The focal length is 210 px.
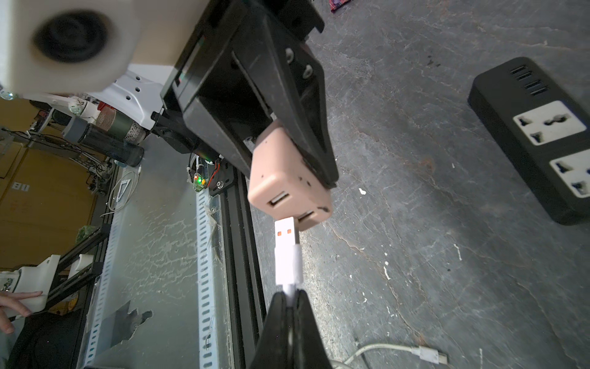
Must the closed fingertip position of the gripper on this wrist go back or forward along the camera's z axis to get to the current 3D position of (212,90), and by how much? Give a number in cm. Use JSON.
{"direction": "forward", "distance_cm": 2.1}

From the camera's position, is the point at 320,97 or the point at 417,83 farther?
the point at 417,83

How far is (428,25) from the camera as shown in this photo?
0.32m

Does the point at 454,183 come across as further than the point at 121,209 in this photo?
No

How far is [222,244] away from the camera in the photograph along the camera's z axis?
1.231ft

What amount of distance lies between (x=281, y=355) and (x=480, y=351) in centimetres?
23.0

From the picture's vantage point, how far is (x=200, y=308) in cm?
35.2

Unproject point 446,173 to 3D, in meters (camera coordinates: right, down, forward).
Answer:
(0.184, -0.011, 0.241)

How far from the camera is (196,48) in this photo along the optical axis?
110 mm

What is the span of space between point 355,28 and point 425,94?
206mm

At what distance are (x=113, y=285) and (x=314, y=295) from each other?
54.1 centimetres

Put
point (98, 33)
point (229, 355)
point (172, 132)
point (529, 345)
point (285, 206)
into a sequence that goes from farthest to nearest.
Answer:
point (172, 132)
point (229, 355)
point (529, 345)
point (285, 206)
point (98, 33)

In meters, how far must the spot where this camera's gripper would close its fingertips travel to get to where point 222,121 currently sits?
0.09

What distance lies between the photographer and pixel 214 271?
363mm

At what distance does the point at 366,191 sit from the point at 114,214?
0.76 metres

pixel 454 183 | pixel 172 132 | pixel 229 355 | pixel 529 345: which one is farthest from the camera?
pixel 172 132

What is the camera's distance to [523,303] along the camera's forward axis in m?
0.18

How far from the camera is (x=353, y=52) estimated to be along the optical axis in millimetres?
378

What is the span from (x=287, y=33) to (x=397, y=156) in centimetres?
22.8

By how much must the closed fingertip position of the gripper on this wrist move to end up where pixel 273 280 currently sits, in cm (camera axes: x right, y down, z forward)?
(-2.3, 8.3, 21.0)

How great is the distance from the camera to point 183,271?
1.321ft

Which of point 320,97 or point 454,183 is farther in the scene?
point 454,183

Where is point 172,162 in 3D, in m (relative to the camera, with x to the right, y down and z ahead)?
(-0.321, -0.054, 0.568)

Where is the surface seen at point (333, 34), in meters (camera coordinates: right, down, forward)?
(0.091, -0.286, 0.423)

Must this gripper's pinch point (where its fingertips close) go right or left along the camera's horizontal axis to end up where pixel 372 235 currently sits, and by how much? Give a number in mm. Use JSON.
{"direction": "right", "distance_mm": 104}

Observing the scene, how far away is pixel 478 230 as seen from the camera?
21.0 cm

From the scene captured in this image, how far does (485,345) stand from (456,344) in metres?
0.02
